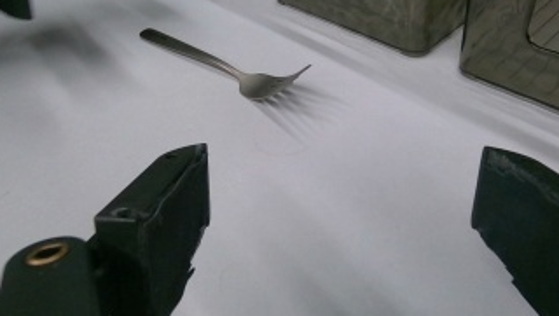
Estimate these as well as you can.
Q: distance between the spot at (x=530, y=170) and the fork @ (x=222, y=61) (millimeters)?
221

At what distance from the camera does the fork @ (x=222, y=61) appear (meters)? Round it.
0.27

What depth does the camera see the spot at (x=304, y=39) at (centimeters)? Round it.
27

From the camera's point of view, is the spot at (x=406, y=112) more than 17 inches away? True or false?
False

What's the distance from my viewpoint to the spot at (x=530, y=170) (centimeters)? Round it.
8

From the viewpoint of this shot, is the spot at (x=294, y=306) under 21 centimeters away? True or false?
True

